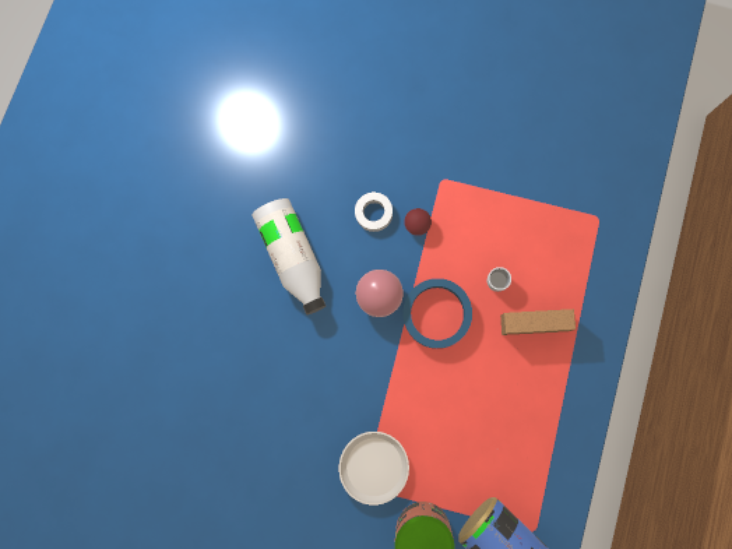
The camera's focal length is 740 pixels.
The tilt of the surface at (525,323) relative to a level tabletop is 0 deg.
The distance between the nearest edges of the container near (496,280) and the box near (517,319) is 0.033m.
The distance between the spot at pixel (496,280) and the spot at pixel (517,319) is 0.079m.
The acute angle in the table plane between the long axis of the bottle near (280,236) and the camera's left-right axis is 65 deg.
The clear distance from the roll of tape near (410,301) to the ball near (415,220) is 0.066m.
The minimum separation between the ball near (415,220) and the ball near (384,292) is 0.066m.
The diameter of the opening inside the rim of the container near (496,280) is 0.029m.
